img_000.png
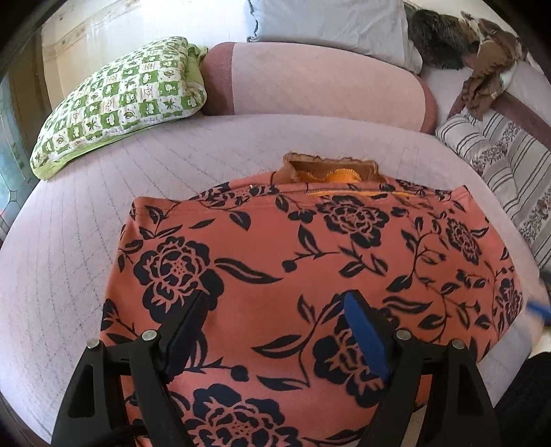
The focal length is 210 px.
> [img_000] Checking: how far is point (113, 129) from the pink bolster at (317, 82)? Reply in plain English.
Close to 51.6 centimeters.
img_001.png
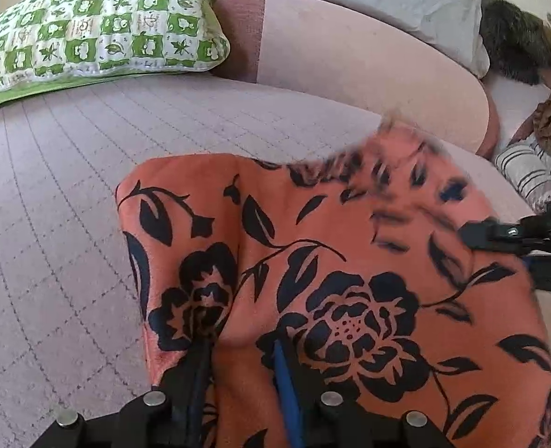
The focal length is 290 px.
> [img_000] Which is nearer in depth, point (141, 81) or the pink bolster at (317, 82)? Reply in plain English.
Point (141, 81) is nearer.
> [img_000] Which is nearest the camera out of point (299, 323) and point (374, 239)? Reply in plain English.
That's point (299, 323).
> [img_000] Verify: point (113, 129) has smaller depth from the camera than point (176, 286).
No.
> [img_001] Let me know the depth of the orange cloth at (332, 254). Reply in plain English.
Close to 13.9 centimeters.
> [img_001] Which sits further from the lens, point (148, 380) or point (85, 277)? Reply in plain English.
I'd go with point (85, 277).
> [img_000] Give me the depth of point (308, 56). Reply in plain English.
41.7 centimeters from the camera.
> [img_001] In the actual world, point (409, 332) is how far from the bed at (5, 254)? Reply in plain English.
About 25.1 centimeters, straight-line.
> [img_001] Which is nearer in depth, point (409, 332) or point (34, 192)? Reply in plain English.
The closer one is point (409, 332).
